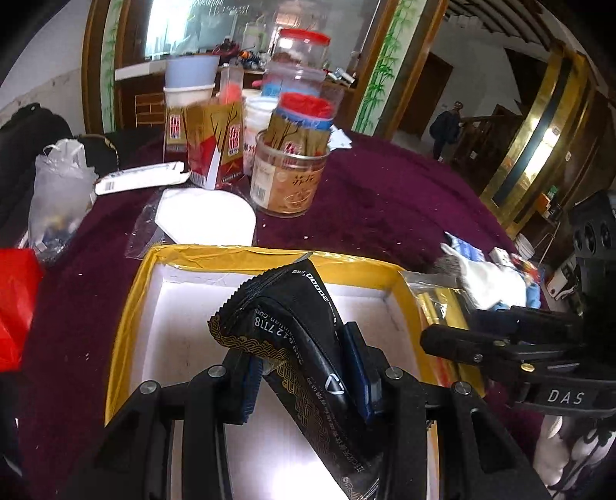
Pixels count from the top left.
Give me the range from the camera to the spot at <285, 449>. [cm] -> ~12.6 centimetres
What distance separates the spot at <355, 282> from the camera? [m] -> ~0.216 metres
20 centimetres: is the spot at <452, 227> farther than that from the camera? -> yep
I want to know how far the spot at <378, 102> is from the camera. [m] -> ~1.083 metres
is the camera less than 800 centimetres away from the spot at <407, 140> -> yep
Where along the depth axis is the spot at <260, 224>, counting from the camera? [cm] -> ~26.4 centimetres
